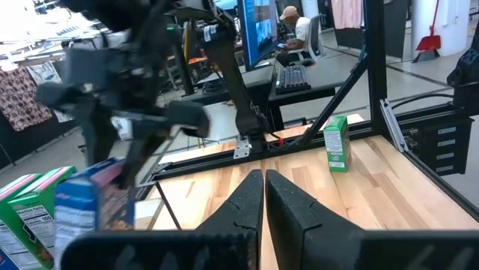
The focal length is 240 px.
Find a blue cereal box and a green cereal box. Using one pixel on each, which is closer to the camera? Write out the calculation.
Blue cereal box: pixel (93, 205), depth ≈ 21.2 cm
Green cereal box: pixel (337, 132), depth ≈ 55.5 cm
Comparison: 21.2 < 55.5
Closer: blue cereal box
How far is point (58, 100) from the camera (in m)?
0.254
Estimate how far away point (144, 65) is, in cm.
25.0
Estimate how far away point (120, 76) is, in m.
0.221
